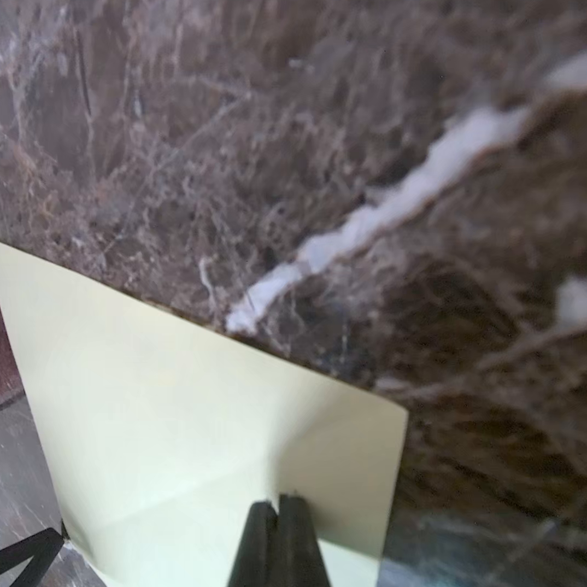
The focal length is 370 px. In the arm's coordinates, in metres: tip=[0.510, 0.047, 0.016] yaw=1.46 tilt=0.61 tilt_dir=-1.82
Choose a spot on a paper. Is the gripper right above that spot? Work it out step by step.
Paper: pixel (183, 426)
Going straight down, the gripper lands at: (287, 509)
Error right in the picture ≈ -0.039 m
Error up in the picture ≈ 0.007 m
Picture right, in the arm's axes = (cos(yaw), sin(yaw)) = (cos(1.46), sin(1.46)) = (0.111, 0.994)
Picture up, in the arm's axes = (-sin(yaw), cos(yaw)) = (-0.994, 0.111)
Move = error right * picture right + error up * picture up = -0.039 * (0.111, 0.994) + 0.007 * (-0.994, 0.111) = (-0.011, -0.038) m
Goal = tip + move = (0.510, 0.047) + (-0.011, -0.038) = (0.499, 0.009) m
Length of the move = sqrt((-0.011)^2 + (-0.038)^2) = 0.040 m
Lined up (within 0.02 m)? 0.040 >= 0.02, so no
